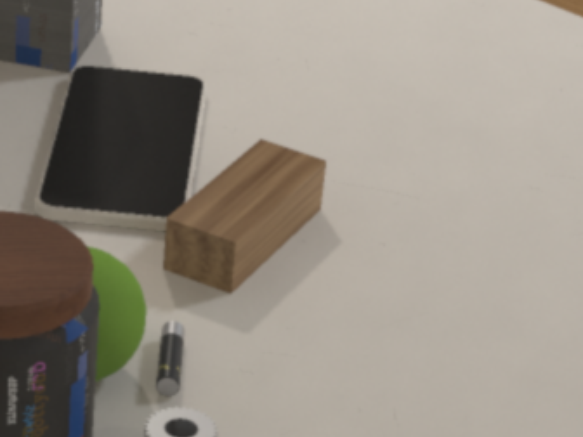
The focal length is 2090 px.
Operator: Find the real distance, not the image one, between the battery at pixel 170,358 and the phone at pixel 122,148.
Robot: 7.5 inches
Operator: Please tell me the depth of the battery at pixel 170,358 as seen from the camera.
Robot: 35.9 inches
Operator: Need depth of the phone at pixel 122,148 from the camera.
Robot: 42.2 inches
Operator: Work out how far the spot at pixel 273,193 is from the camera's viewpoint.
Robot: 39.7 inches
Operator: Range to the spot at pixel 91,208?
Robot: 40.1 inches
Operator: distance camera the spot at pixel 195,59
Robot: 46.6 inches
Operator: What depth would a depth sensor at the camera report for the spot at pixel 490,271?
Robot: 40.1 inches
